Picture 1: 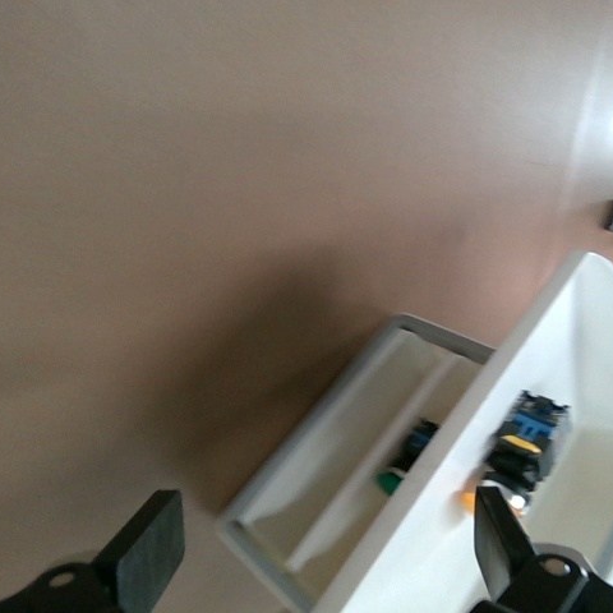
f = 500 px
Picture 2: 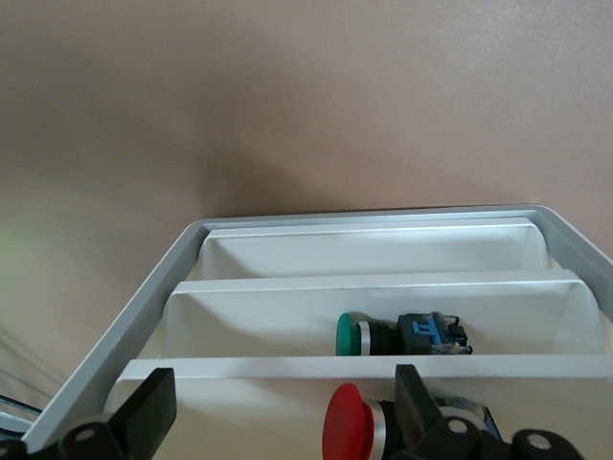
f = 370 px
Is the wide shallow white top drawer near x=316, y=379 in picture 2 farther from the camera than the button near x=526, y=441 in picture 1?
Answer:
No
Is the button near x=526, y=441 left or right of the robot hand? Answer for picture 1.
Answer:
Right
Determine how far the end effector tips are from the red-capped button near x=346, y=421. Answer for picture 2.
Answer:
3.2 centimetres
